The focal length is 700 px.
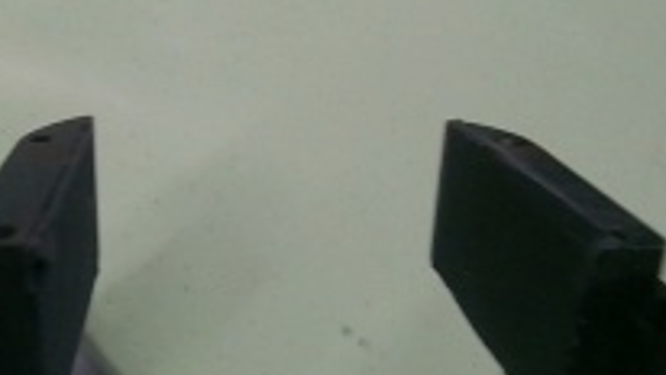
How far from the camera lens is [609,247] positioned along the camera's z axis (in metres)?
0.079

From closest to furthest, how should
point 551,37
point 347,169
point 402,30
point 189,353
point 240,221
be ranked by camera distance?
point 189,353 < point 240,221 < point 347,169 < point 402,30 < point 551,37

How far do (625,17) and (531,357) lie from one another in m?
0.204

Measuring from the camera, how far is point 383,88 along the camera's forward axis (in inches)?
7.62

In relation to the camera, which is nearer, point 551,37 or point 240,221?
point 240,221

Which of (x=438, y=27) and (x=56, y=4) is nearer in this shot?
(x=56, y=4)

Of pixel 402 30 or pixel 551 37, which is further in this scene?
pixel 551 37

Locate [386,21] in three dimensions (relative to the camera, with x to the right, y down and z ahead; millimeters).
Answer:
(15, -48, 209)

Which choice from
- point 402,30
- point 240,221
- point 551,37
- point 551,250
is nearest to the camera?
point 551,250

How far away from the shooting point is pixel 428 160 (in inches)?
7.34

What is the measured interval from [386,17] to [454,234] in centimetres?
11.5

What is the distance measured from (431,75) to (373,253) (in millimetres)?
64

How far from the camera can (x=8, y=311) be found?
0.068 meters

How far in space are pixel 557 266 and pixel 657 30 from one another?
0.210 m

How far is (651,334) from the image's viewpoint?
8.1cm

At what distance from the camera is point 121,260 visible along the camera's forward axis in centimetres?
13.6

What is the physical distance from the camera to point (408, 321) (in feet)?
0.519

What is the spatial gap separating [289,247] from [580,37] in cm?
14.1

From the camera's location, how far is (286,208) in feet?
0.523

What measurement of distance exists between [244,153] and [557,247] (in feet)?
0.298

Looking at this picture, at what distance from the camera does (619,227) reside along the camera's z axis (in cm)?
8.1

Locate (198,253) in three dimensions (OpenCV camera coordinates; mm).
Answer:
(-28, 14, 144)

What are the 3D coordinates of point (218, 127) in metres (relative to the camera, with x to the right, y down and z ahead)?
(-0.027, -0.014, 0.163)
